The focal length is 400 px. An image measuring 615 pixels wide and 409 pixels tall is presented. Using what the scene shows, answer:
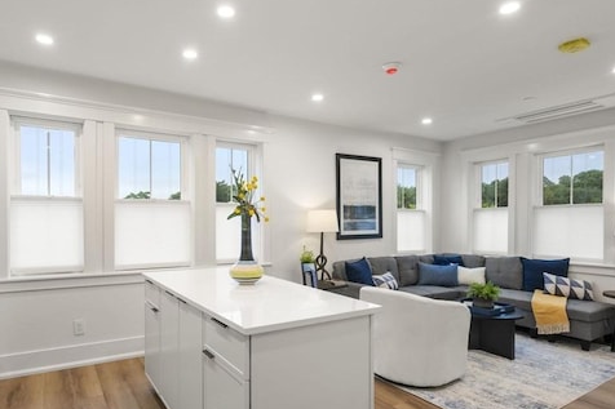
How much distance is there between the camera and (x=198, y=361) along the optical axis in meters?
1.96

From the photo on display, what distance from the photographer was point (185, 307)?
2.16 meters

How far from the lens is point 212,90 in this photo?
4056 millimetres

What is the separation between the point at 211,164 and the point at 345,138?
83.6 inches

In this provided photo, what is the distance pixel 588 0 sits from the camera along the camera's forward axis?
8.80 feet

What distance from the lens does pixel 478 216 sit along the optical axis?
6424 millimetres

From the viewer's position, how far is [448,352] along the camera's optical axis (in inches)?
124

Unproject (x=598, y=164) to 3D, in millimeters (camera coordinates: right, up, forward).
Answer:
(3469, 464, 5235)

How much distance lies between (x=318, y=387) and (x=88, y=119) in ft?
10.5

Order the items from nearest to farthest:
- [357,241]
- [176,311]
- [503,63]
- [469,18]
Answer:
[176,311]
[469,18]
[503,63]
[357,241]

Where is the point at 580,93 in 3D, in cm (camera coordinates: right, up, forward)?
(275, 111, 445)

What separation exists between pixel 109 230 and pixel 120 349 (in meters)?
1.15

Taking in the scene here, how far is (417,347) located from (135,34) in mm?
3129

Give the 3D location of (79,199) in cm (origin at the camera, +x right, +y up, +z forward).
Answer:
(-214, 5, 358)

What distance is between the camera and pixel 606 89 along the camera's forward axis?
4359 mm

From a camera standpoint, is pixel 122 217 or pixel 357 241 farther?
pixel 357 241

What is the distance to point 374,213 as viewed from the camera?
5.92 m

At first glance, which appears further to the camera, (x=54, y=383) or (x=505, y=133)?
(x=505, y=133)

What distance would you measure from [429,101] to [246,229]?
9.60 ft

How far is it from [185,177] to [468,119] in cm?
365

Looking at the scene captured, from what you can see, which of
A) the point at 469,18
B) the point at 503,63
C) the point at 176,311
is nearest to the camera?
the point at 176,311

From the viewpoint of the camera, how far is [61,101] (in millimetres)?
3445

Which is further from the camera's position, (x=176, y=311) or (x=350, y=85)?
(x=350, y=85)
